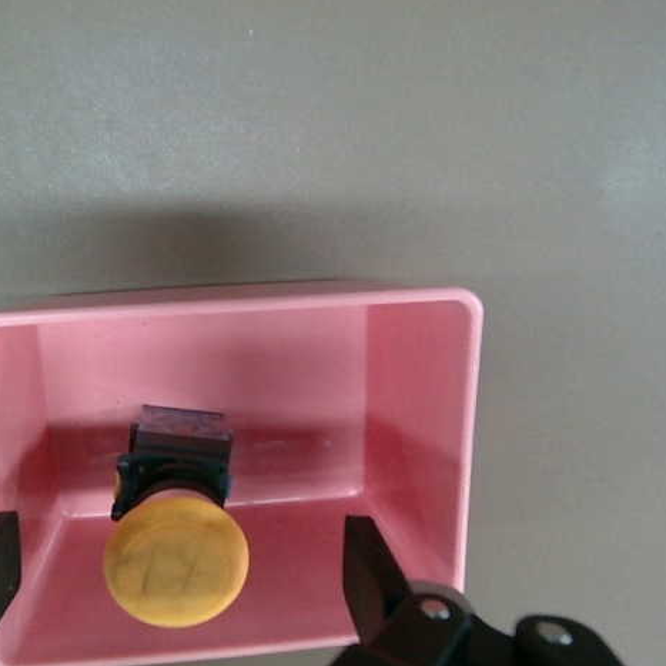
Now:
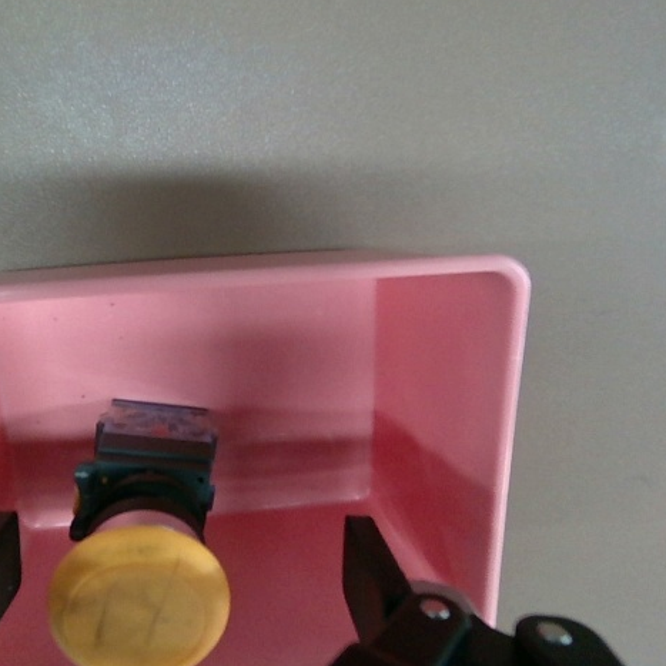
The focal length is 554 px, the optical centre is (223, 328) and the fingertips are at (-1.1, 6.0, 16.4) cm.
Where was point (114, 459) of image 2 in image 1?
[149, 453]
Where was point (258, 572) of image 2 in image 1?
[269, 556]
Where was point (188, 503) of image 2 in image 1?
[212, 486]
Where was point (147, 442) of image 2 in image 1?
[175, 439]
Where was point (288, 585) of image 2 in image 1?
[295, 567]
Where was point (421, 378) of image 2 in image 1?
[403, 388]
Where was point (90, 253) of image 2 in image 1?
[126, 280]
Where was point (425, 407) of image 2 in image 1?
[407, 412]
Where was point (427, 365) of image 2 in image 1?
[408, 377]
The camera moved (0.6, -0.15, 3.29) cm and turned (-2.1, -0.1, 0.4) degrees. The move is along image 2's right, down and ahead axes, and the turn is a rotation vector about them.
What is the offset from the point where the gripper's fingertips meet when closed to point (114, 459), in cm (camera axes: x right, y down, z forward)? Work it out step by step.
Same point in image 1: (149, 453)
Lens distortion: small
Corrected for the turn = (149, 453) rotated by (2.1, 0.1, -0.4) degrees = (151, 432)
Parallax in x = 151 - 114 = 37 px
Pixels from centre = 151 - 223 = -72 px
Depth = (focal length * move right - pixels from centre * move ahead) / parallax = (554 * 0.6 - (-72) * 3.29) / 37 = (332.4 - (-236.88)) / 37 = 569.28 / 37 = 15.4 cm
Right of the camera = (x - centre x) * depth / focal length = (114 - 223) * 15.4 / 554 = -3.0 cm
Down from the camera = (y - centre y) * depth / focal length = (459 - 328) * 15.4 / 554 = 3.6 cm
Offset = (right, down, depth) - fingertips = (-3.0, 3.6, 15.4) - (-1.1, 6.0, 16.4) = (-1.9, -2.4, -1.0) cm
Is that point where the fingertips would close? no
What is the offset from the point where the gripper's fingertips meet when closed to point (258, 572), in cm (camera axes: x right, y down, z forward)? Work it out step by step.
Same point in image 1: (269, 556)
Lens distortion: small
Corrected for the turn = (269, 556) rotated by (2.1, 0.1, -0.4) degrees = (271, 532)
Parallax in y = 532 - 572 = -40 px
Pixels from centre = 532 - 328 = 204 px
Depth = (focal length * move down - pixels from centre * move ahead) / parallax = (554 * (-0.15) - 204 * 3.29) / (-40) = (-83.1 - 671.16) / (-40) = -754.26 / (-40) = 18.9 cm
Right of the camera = (x - centre x) * depth / focal length = (258 - 223) * 18.9 / 554 = 1.2 cm
Down from the camera = (y - centre y) * depth / focal length = (572 - 328) * 18.9 / 554 = 8.3 cm
Offset = (right, down, depth) - fingertips = (1.2, 8.3, 18.9) - (-1.1, 6.0, 16.4) = (2.3, 2.3, 2.5) cm
Is that point where the fingertips would close? no
